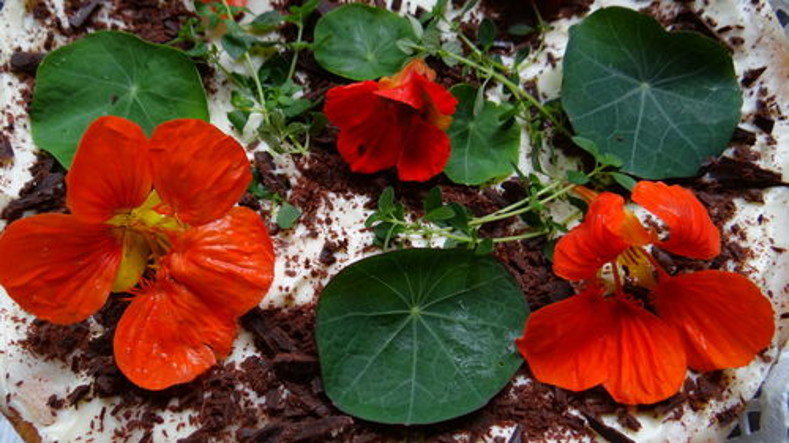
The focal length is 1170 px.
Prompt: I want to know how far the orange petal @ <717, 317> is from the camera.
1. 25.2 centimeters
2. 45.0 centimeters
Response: 1. 25.2 centimeters

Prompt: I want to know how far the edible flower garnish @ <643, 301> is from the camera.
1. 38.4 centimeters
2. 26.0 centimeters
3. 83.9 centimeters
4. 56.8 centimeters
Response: 2. 26.0 centimeters

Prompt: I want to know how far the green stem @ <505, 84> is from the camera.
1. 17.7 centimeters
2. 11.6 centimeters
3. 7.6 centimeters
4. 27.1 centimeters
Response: 4. 27.1 centimeters

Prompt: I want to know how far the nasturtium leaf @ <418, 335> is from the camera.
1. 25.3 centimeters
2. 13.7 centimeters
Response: 1. 25.3 centimeters

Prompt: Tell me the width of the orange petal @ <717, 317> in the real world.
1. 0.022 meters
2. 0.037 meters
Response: 1. 0.022 meters

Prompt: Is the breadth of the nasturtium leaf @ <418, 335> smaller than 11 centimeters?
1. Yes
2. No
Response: 1. Yes

